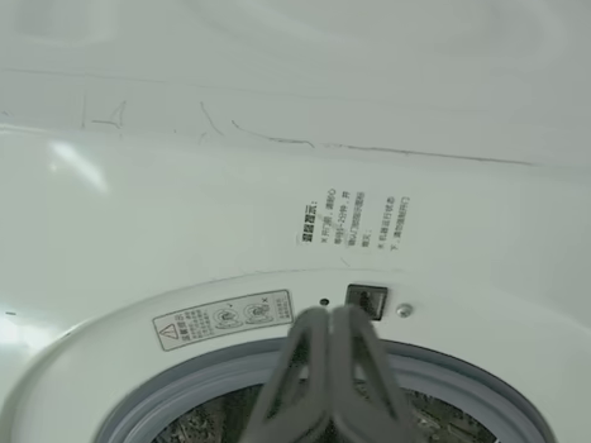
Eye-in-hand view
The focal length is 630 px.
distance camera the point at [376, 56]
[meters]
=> 0.373 metres.
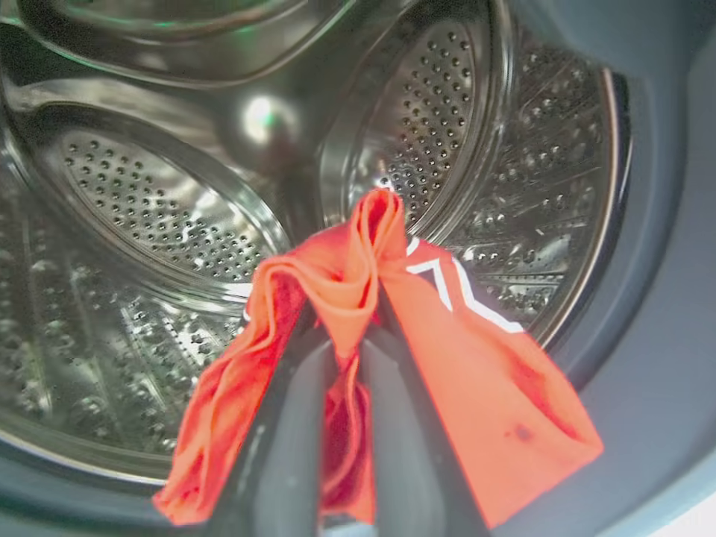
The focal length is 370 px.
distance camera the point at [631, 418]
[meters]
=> 0.150 metres.
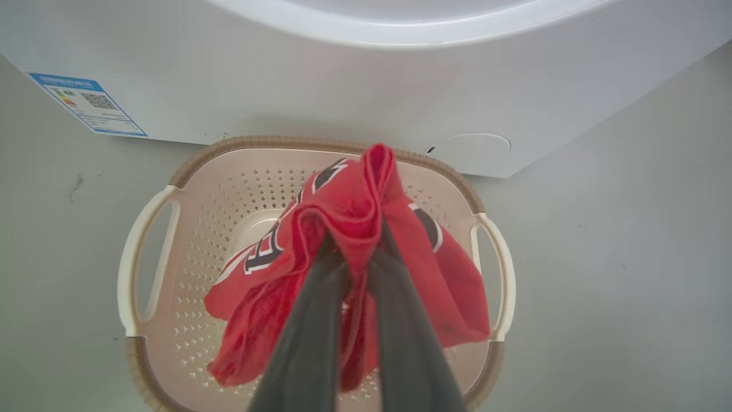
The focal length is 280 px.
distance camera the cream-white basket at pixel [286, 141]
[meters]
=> 0.280 metres.
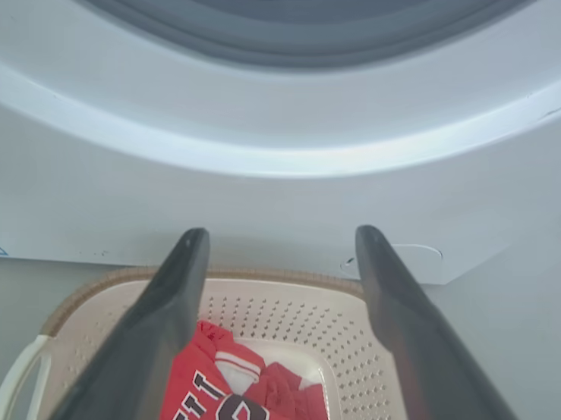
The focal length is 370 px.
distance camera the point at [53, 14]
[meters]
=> 0.200 metres.
